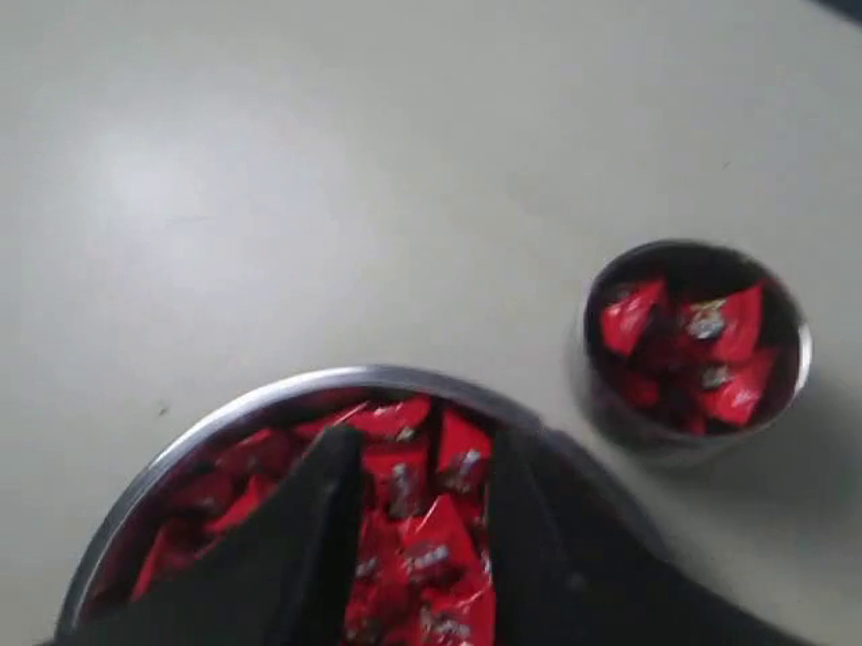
* **the small steel cup near x=702, y=268 sideways correction (millimeters):** 92 to the right
* **the small steel cup near x=702, y=268 distance along gripper axis (millimeters):** 107
